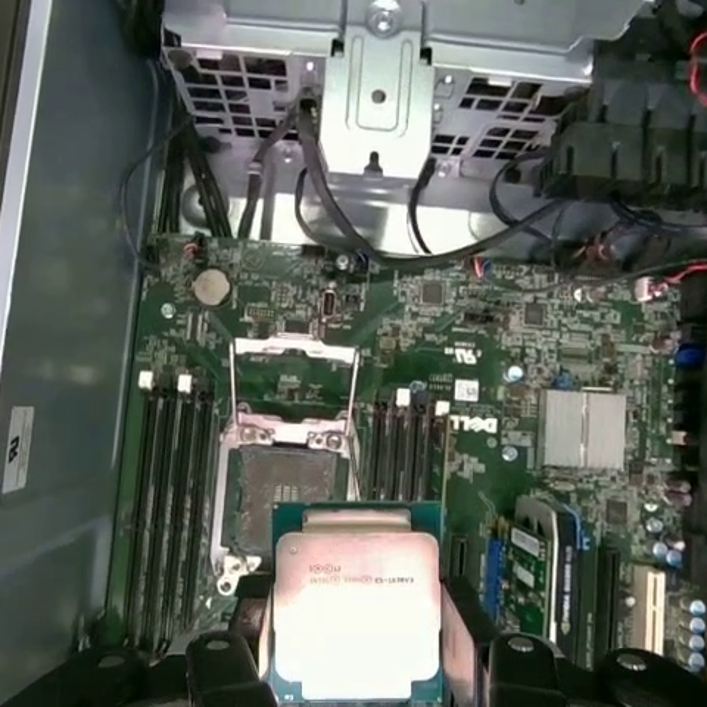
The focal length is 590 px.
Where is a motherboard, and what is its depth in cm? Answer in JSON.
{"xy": [304, 374], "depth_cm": 32.4}
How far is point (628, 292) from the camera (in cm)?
33.1
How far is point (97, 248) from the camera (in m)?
0.260
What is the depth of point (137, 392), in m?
0.317
